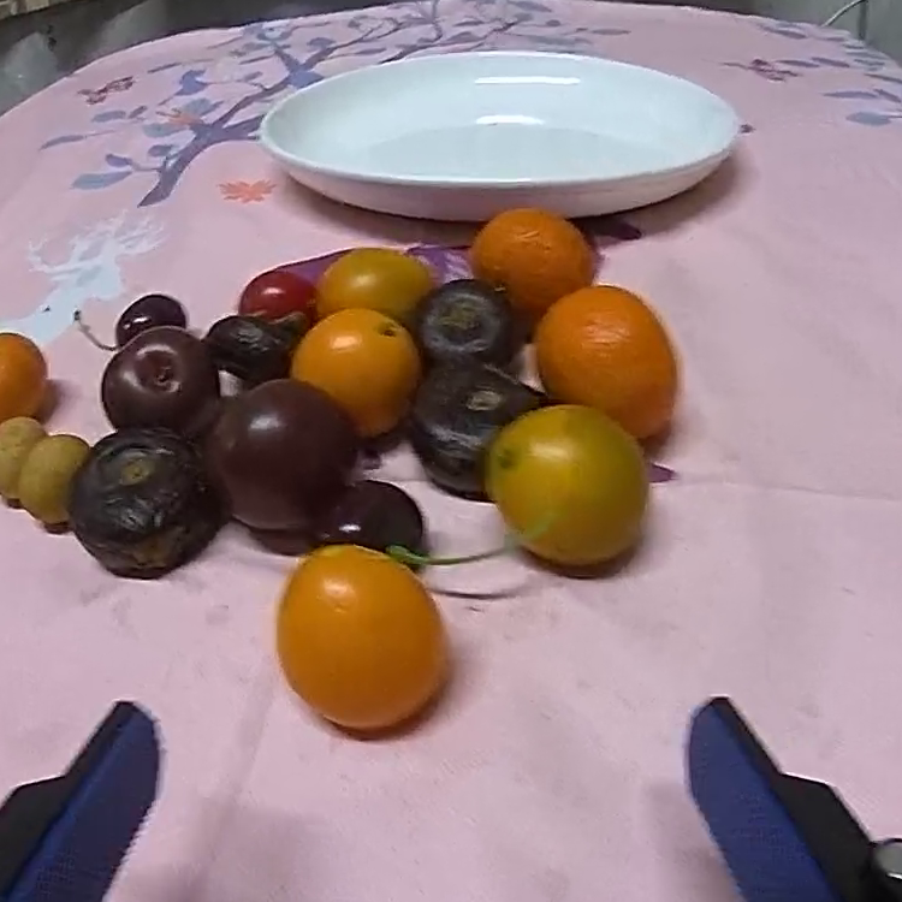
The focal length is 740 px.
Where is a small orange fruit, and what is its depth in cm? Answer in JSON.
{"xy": [357, 632], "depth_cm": 14.1}
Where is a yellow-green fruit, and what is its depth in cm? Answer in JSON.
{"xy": [3, 452], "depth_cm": 20.9}
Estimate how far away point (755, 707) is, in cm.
14.8
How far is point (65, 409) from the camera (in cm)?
25.5
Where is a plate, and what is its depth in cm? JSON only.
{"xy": [444, 137], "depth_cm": 39.7}
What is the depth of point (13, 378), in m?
0.232
